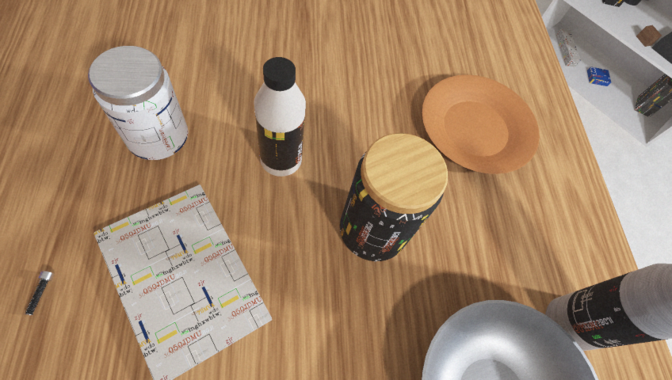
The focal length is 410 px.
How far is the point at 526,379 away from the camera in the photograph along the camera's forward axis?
1.390ft

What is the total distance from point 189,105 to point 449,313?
414 mm

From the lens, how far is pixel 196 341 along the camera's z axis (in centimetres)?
39.8

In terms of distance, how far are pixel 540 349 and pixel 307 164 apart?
333 millimetres

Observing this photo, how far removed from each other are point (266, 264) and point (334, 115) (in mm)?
223

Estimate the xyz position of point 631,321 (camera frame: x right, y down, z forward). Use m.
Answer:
(0.255, 0.114, 0.350)

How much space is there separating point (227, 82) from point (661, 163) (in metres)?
1.731

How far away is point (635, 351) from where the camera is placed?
1.491ft

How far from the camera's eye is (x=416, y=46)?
63.1cm

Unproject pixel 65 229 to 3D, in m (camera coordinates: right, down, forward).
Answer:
(-0.297, 0.044, 0.444)

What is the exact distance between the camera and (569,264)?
19.43 inches

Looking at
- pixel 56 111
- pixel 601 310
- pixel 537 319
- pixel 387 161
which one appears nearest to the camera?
pixel 387 161

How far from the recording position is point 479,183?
1.742 ft

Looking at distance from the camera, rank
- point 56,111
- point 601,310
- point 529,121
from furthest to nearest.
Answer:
1. point 529,121
2. point 56,111
3. point 601,310

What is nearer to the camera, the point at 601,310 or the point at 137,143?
the point at 601,310

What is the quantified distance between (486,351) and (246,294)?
10.28 inches

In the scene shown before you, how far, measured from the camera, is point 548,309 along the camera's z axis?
45.9 centimetres

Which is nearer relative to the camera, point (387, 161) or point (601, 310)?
point (387, 161)

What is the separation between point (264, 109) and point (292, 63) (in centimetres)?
5.3

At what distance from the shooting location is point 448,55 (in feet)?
2.064

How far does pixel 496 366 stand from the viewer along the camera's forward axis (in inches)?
16.79

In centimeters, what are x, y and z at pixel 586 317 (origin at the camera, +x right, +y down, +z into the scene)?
(24.5, 12.5, 39.6)
